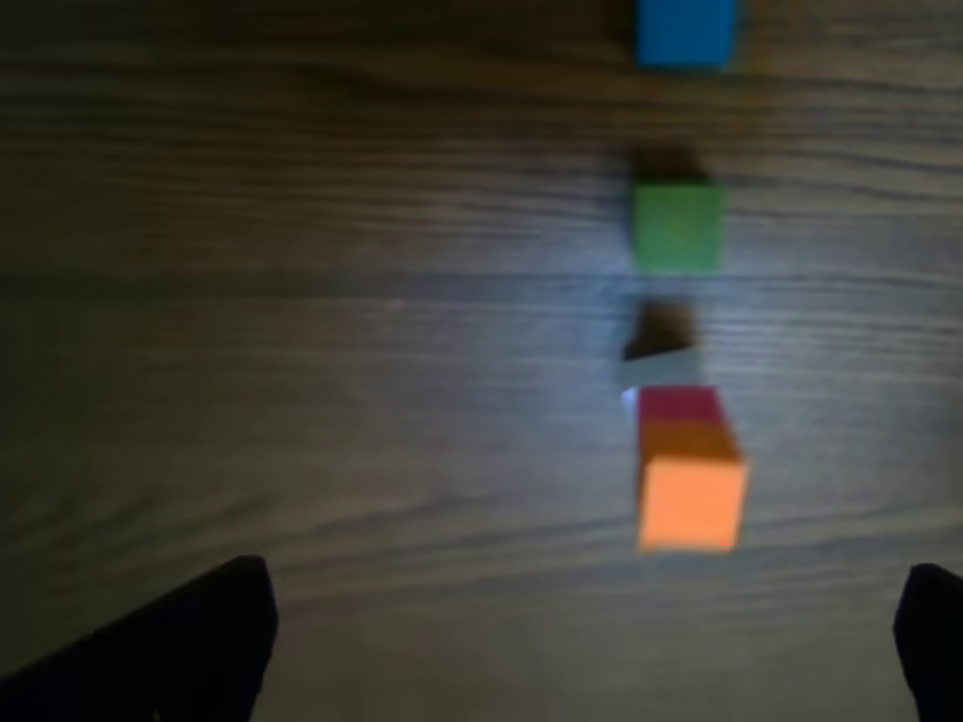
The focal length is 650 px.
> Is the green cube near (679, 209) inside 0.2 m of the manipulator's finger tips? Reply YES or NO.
YES
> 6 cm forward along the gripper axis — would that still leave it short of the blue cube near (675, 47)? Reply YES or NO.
YES
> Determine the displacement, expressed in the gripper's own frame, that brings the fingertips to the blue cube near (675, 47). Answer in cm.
1.8 cm to the right; 7.3 cm up; 12.7 cm forward
